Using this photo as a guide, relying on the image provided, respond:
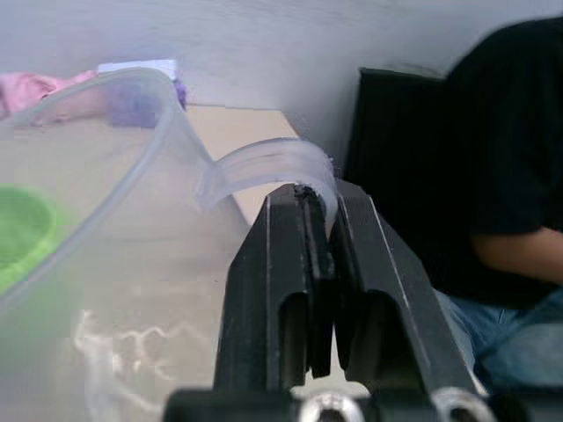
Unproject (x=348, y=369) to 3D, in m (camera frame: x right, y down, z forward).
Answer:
(0.013, 0.032, 0.068)

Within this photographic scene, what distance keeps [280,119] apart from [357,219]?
67.2cm

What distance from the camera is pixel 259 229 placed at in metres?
0.07

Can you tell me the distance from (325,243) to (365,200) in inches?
0.56

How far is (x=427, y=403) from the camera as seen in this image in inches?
2.07

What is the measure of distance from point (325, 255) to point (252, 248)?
0.53 inches

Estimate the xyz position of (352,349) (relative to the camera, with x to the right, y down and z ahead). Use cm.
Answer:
(1.3, 2.6, 6.4)

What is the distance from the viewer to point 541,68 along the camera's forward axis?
0.47 metres

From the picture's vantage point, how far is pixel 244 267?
0.06 meters

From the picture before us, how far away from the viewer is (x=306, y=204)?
7.3 centimetres

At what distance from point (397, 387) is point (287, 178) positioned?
0.05 meters

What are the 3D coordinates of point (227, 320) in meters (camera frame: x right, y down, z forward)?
(-0.010, 0.020, 0.061)

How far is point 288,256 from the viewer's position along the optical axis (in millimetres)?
62

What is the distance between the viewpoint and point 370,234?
6.5 cm

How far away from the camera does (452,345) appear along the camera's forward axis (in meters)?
0.06

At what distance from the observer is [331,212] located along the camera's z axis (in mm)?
71

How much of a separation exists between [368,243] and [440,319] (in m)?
0.02

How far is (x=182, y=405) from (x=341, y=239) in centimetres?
3.8
